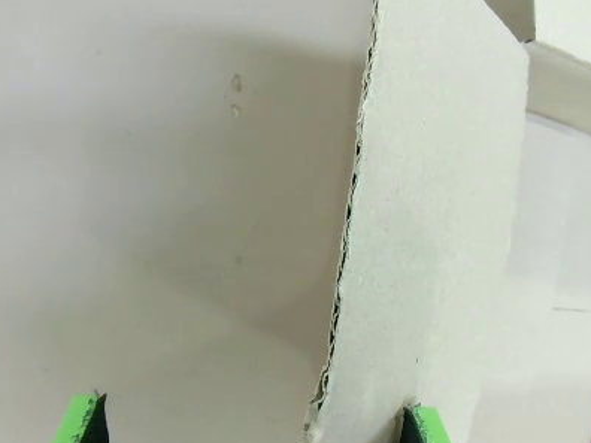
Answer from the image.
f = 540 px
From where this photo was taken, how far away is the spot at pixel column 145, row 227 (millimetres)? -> Roughly 268 millimetres
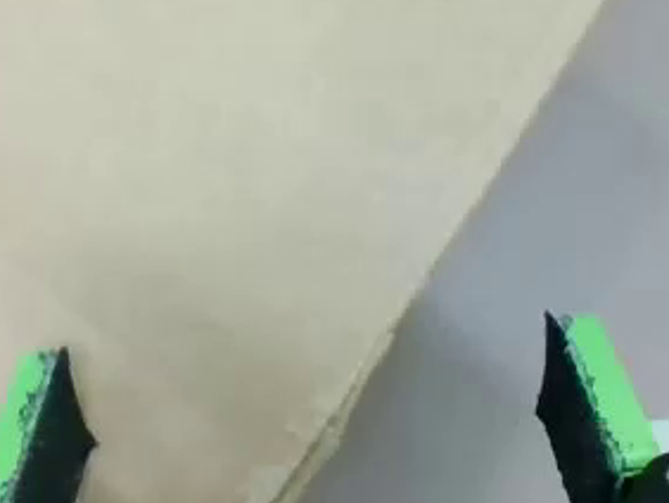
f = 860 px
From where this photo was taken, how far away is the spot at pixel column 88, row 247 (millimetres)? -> Roughly 158 millimetres
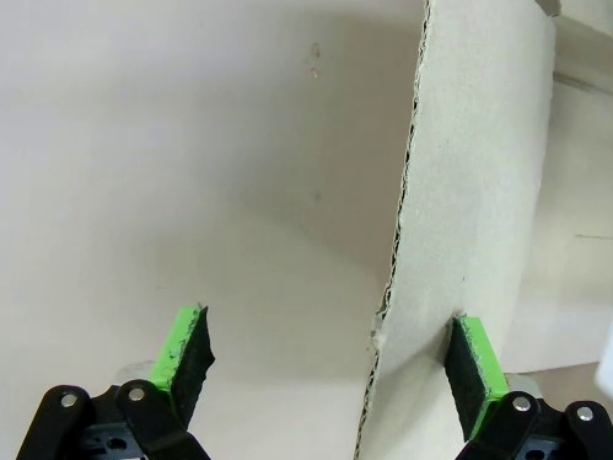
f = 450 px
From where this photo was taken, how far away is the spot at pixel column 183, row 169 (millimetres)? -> Roughly 267 millimetres
